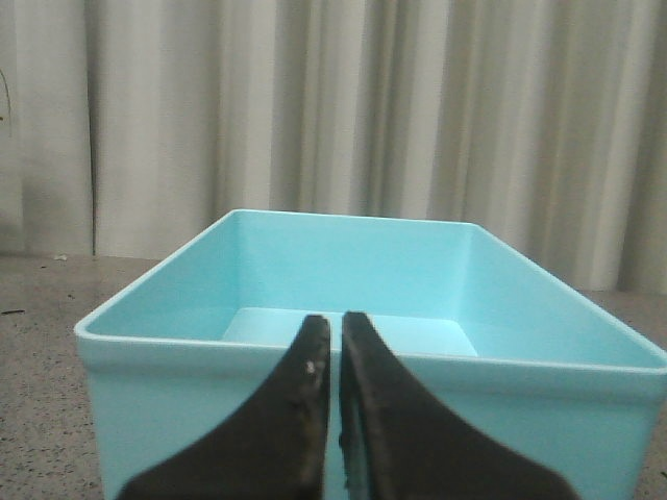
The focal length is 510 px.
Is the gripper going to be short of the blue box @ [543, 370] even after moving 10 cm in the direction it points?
no

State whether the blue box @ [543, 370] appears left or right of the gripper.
right

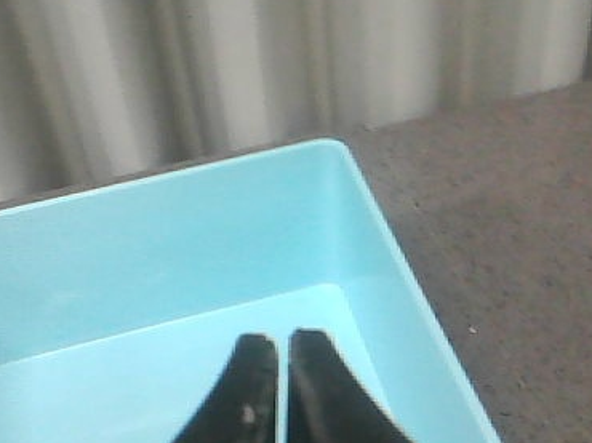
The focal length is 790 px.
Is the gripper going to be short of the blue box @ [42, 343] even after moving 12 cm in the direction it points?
yes

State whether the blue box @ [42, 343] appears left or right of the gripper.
left

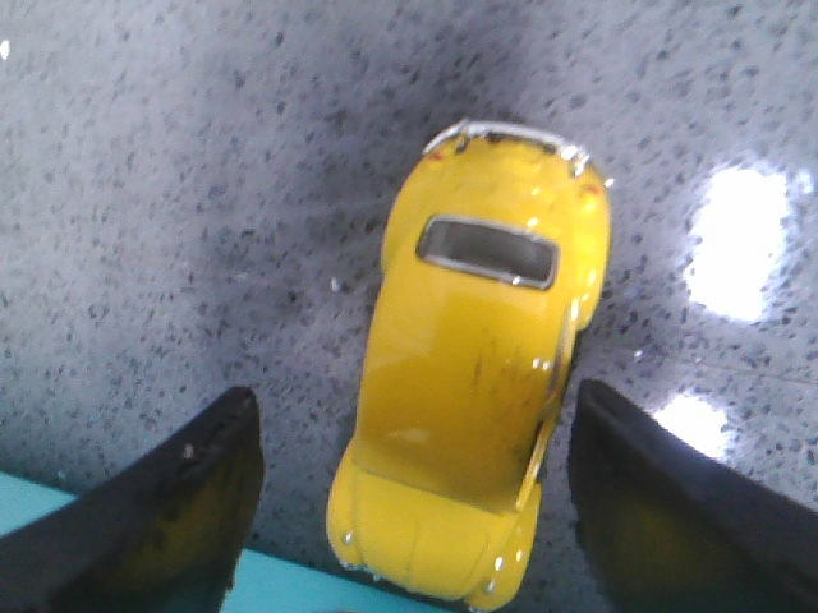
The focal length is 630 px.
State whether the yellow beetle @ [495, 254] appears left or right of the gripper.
right

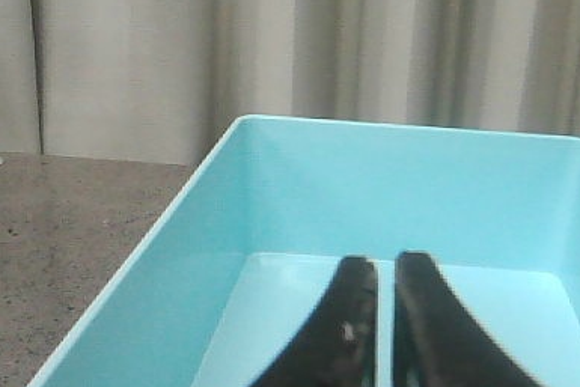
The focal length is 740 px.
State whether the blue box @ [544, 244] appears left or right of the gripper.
right

